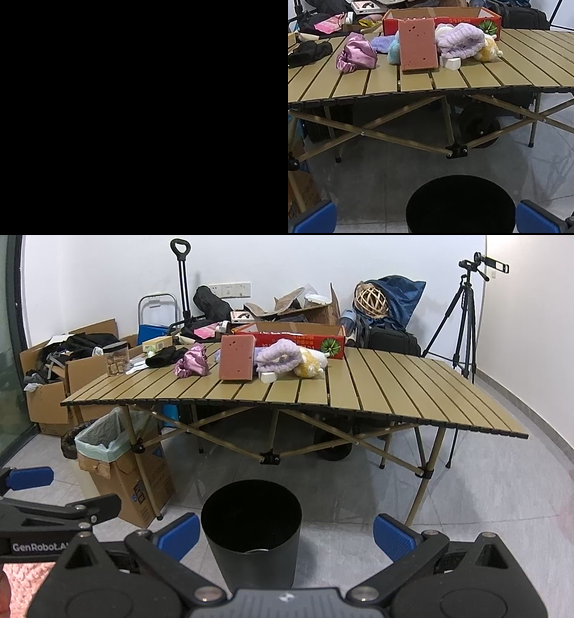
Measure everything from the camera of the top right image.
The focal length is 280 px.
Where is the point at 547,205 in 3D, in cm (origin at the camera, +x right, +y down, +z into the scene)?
(40.2, 30.0, 87.4)

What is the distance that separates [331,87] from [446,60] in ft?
0.76

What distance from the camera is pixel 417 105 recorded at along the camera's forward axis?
1.906 feet

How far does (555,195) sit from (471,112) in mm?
473

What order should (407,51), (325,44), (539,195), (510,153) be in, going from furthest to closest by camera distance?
(510,153)
(539,195)
(325,44)
(407,51)

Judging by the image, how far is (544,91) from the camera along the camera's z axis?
48.7cm

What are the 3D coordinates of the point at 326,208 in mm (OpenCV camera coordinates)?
(-51, 44, 124)

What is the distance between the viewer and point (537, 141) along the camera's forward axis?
1.22 m

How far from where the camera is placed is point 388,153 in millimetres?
1168

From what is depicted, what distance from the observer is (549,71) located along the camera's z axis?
0.56 m

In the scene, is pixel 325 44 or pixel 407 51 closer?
pixel 407 51

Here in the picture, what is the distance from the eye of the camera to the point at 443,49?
0.55m

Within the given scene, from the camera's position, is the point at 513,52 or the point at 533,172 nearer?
the point at 513,52

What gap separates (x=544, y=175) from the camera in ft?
3.30

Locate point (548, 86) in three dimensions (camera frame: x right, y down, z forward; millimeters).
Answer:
(218, -57, 489)

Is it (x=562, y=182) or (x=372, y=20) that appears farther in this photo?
(x=372, y=20)

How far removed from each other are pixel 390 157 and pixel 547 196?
2.087 ft

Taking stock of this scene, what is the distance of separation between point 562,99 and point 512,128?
1.16 metres

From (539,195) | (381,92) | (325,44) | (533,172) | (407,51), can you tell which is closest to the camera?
(381,92)

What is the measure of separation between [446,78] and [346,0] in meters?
1.05

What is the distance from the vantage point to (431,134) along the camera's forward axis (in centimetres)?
129.2

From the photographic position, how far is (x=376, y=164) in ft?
3.63

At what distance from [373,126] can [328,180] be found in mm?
551
